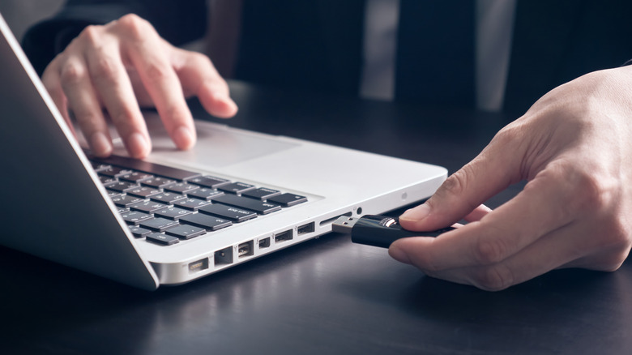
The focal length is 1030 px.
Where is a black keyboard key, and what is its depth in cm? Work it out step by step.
Pixel: (147, 167)
Edges: (91, 158), (198, 175)
Apparent size = √((198 − 91)² + (175 − 158)²) = 108 px
True size ≈ 7.1 cm
Depth = focal length × true size ÷ apparent size = 1030 × 7.1 ÷ 108 = 67.7 cm
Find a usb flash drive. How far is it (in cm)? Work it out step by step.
Pixel: (377, 229)
Edges: (331, 226), (451, 229)
Apparent size = √((451 − 331)² + (229 − 226)²) = 120 px
True size ≈ 6.2 cm
Depth = focal length × true size ÷ apparent size = 1030 × 6.2 ÷ 120 = 53.2 cm
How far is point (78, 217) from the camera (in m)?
0.50
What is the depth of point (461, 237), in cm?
50.4
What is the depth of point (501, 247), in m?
0.50
